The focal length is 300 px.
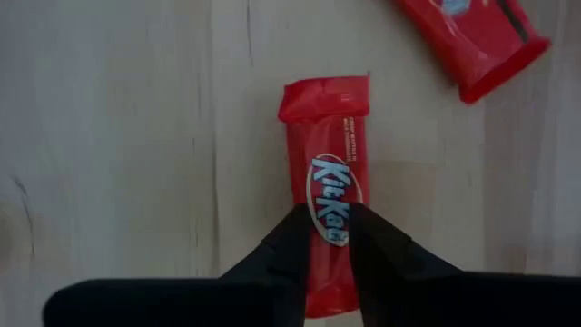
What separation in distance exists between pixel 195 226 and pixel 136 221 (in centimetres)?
2.5

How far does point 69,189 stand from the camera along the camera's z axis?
12.1cm

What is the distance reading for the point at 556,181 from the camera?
0.424 ft

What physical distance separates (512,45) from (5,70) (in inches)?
7.59

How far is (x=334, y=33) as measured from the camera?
117 millimetres

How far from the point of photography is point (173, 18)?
0.114 m

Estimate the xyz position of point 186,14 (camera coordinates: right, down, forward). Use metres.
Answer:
(-0.042, -0.058, 0.114)

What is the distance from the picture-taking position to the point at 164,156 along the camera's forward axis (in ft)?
0.396

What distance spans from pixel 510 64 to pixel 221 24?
11.0cm

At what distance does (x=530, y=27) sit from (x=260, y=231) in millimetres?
130

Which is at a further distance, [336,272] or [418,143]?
[418,143]

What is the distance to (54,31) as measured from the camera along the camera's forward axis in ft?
0.370

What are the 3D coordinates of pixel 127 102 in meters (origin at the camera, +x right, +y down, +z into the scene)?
(-0.066, -0.025, 0.117)

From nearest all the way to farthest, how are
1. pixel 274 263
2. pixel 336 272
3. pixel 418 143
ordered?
pixel 274 263 < pixel 336 272 < pixel 418 143

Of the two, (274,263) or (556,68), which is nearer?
(274,263)

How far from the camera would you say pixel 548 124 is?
0.126 metres

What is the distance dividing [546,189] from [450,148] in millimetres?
49

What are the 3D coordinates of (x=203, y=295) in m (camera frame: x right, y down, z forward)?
(-0.011, 0.016, 0.036)

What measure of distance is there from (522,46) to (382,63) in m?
0.050

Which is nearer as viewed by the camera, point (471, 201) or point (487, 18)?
point (487, 18)

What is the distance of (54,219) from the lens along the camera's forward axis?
12.2 cm

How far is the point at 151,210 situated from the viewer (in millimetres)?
123

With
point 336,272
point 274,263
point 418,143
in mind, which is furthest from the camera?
point 418,143
